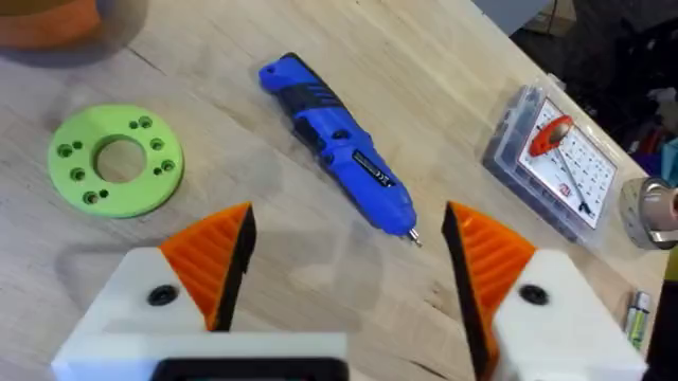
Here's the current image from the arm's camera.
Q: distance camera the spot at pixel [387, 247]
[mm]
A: 401 millimetres
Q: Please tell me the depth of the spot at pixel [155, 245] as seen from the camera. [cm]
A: 31.6 centimetres
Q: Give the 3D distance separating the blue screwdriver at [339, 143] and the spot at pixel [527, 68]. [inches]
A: 12.9 inches
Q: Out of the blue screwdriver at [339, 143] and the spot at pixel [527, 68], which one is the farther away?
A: the spot at pixel [527, 68]
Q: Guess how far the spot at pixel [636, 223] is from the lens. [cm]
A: 54.1 centimetres
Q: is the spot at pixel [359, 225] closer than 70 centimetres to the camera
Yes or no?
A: yes
